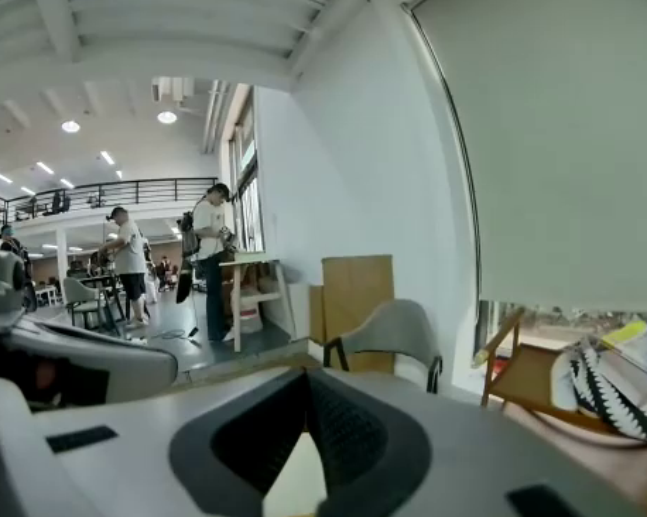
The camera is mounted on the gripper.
Query: Which of the spot at pixel (259,283) and the spot at pixel (132,100) is at the greater distance from the camera?
Options: the spot at pixel (132,100) | the spot at pixel (259,283)
Result: the spot at pixel (132,100)
Query: If I'm looking through this camera, how far away is the spot at pixel (140,164)?
Options: 6.55 m | 4.15 m | 10.36 m | 2.62 m
Result: 4.15 m
Query: Is it the case that the spot at pixel (342,214) is closer to the camera than the spot at pixel (295,329)?
Options: Yes | No
Result: Yes
Query: Checking: how far is the spot at pixel (140,164) from the spot at pixel (386,174)?
Options: 1.75 m | 6.21 m | 3.30 m | 11.69 m
Result: 6.21 m
Query: Camera-wise, the spot at pixel (386,174) or the spot at pixel (250,342), which is closer?
Options: the spot at pixel (386,174) | the spot at pixel (250,342)
Result: the spot at pixel (386,174)
Query: Could you tell me how far apart the spot at pixel (250,342) and the spot at pixel (132,100) really are?
Options: 9.29 m | 6.07 m
Result: 6.07 m
